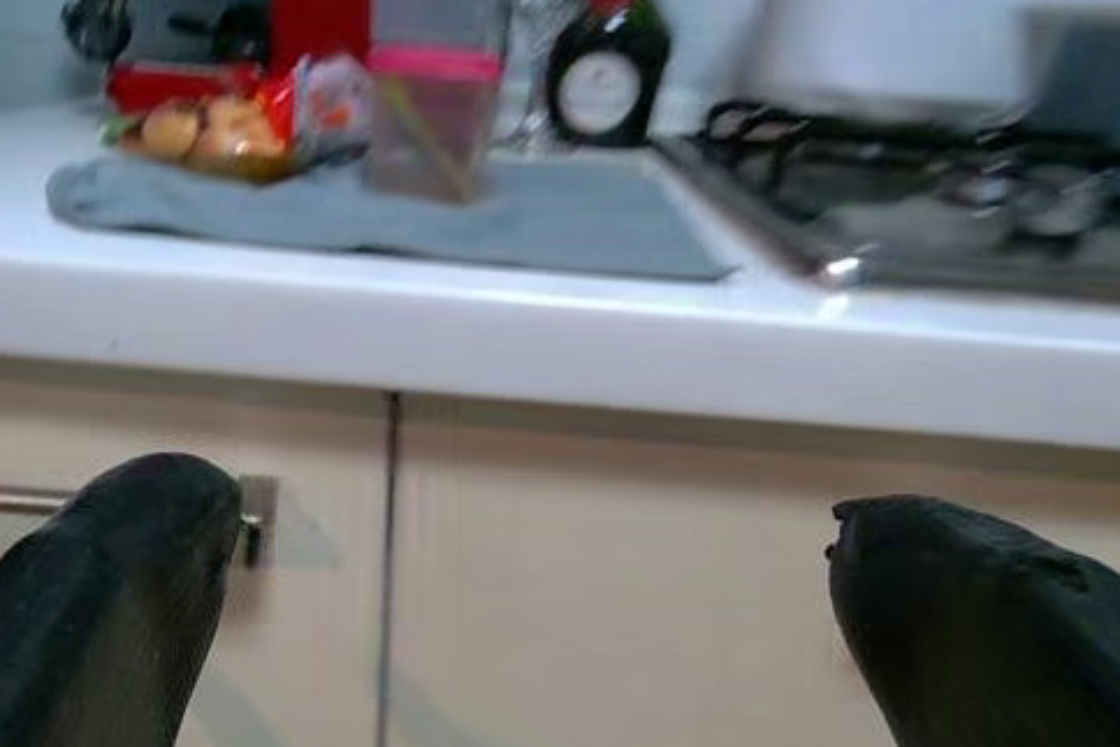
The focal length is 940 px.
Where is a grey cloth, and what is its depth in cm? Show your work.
Position in the image: (550, 216)
Edges: (52, 178), (686, 224)
Apparent span = √((686 - 52)² + (224 - 178)²) = 636 px
Physical span ≈ 26.8 cm
Depth = focal length · physical span / apparent span = 940 · 26.8 / 636 = 39.6 cm
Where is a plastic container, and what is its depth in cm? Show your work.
Position in the image: (432, 91)
Edges: (373, 114), (490, 131)
Apparent span = √((490 - 373)² + (131 - 114)²) = 118 px
Physical span ≈ 5.4 cm
Depth = focal length · physical span / apparent span = 940 · 5.4 / 118 = 43.0 cm
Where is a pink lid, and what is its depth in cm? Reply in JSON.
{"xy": [386, 61], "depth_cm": 41.6}
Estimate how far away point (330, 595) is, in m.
0.375
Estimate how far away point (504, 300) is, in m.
0.312
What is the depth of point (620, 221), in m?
0.406
